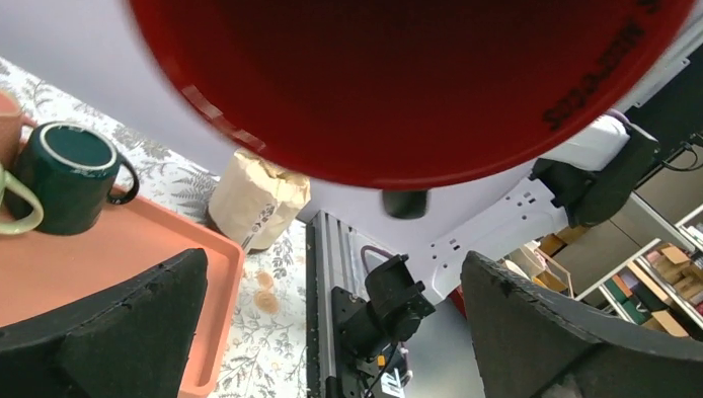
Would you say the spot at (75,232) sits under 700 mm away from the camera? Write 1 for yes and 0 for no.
1

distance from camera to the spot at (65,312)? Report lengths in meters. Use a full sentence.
The spot at (65,312) is at a depth of 0.087 m.

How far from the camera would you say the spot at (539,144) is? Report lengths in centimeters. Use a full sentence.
The spot at (539,144) appears at a camera distance of 10.5 cm.

